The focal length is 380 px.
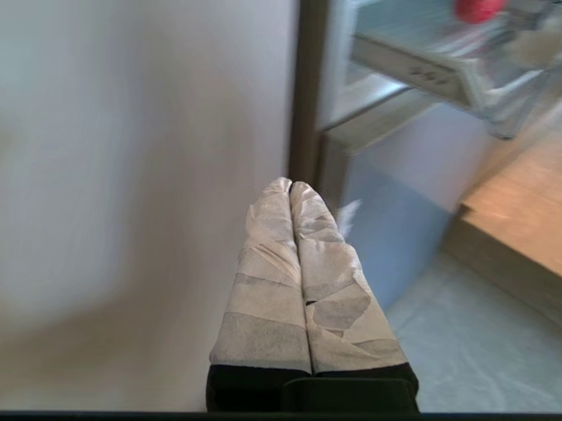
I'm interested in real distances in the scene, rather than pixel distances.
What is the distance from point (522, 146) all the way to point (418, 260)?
3.314 ft

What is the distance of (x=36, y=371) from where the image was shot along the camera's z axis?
16.83 inches

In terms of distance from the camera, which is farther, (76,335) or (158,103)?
(76,335)

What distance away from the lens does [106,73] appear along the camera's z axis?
302 millimetres

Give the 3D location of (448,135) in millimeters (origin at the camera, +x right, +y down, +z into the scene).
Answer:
(306, -138, 732)

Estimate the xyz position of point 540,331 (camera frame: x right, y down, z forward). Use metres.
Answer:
(0.787, 0.372, 1.223)

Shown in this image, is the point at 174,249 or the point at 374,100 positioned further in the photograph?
the point at 374,100

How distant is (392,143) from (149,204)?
358mm

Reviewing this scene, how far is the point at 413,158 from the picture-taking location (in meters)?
0.665

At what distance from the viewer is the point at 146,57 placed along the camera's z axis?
12.54 inches

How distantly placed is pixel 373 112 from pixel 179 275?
36.8cm

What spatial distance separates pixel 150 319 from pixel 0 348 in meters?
0.191

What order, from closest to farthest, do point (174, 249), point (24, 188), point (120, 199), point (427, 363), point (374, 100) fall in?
point (24, 188) < point (120, 199) < point (174, 249) < point (374, 100) < point (427, 363)

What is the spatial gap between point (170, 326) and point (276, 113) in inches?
14.10

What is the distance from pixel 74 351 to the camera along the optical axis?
45.7 centimetres

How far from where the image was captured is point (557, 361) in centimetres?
115.9

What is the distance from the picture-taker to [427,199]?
0.867 meters

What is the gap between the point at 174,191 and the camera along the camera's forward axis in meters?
0.431

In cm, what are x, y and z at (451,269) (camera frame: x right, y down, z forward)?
(58.4, 20.5, 136.6)

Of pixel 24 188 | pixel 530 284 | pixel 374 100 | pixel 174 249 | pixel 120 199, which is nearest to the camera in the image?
pixel 24 188

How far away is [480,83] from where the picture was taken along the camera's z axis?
0.440m

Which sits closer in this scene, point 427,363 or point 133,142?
point 133,142

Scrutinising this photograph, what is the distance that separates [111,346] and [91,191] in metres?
0.260
